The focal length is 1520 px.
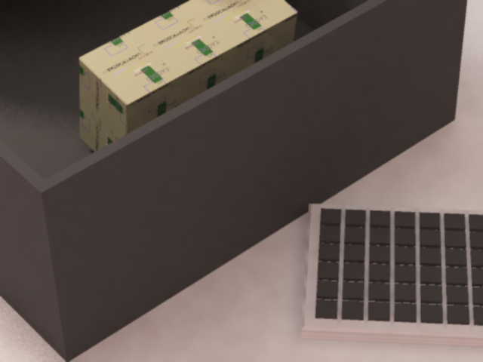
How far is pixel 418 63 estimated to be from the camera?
1.190 meters

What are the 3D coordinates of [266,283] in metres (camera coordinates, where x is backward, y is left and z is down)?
(-1.143, -0.019, 0.078)

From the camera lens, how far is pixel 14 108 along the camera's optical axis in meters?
1.291

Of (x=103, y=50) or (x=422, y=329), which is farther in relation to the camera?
(x=103, y=50)

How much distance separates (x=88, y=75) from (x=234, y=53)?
0.118 m

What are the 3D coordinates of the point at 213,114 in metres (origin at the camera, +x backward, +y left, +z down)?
(-1.049, 0.020, -0.046)

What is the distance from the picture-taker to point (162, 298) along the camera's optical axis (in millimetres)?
1127

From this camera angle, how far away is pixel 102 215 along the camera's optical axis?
102.7 centimetres

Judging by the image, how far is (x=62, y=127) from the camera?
1272 mm

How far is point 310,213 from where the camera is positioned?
1177 millimetres

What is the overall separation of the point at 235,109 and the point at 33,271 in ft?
0.591

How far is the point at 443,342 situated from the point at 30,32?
1.642 feet

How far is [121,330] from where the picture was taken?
1.112m

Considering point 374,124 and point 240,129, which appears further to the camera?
point 374,124

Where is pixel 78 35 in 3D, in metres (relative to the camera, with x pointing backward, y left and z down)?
(-1.362, 0.146, -0.130)

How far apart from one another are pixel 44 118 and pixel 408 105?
0.308 m

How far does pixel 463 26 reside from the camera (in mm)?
1205

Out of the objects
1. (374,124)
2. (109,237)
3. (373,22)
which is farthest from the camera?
(374,124)

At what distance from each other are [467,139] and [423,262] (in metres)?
0.165

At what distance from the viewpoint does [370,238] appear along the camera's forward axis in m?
1.151

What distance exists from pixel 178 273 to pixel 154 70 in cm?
16.4

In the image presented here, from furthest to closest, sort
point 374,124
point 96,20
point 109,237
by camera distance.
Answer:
1. point 96,20
2. point 374,124
3. point 109,237

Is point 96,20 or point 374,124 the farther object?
point 96,20
